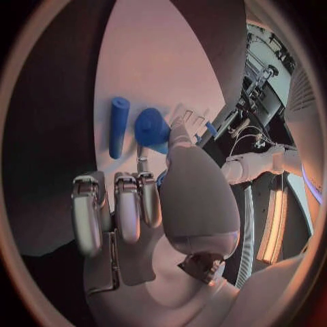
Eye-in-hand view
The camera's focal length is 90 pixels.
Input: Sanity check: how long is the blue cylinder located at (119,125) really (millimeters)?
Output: 49
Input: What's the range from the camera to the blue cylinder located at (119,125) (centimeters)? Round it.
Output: 6
